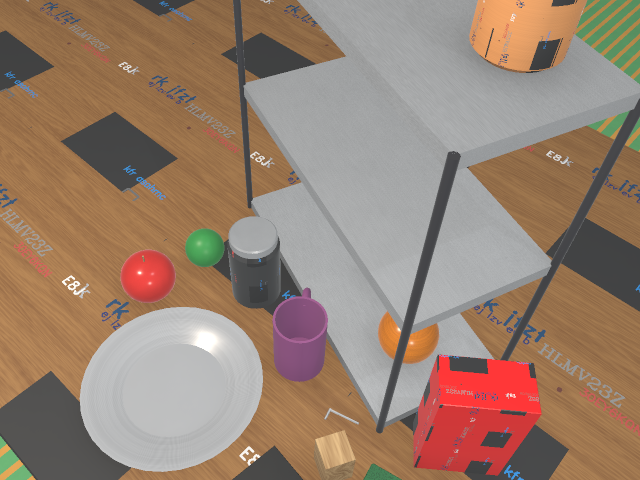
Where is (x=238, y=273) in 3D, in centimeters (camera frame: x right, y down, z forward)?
(-10.7, 4.4, 83.5)

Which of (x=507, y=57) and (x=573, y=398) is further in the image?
(x=573, y=398)

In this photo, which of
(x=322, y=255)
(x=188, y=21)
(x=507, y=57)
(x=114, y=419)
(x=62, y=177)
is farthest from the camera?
(x=188, y=21)

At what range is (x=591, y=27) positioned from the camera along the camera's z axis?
2900mm

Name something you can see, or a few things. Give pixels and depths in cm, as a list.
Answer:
- box [474, 414]: 63.8 cm
- jar [254, 262]: 81.0 cm

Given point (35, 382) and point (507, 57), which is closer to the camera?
point (507, 57)

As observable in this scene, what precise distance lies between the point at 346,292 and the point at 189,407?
0.264m

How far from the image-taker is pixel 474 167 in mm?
1100

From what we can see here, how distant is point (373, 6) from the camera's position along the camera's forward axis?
0.555 m

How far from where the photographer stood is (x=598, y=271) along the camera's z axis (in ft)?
3.160

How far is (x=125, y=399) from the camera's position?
79.7cm

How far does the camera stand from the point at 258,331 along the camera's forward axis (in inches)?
34.34

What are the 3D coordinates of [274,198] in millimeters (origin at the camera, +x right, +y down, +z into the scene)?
(-73, -66, 1011)

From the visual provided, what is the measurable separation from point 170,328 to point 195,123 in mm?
439

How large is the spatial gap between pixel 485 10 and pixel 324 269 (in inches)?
19.99

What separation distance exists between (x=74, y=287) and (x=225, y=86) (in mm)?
507

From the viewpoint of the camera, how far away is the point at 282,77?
2.788ft

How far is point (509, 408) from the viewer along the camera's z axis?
628mm
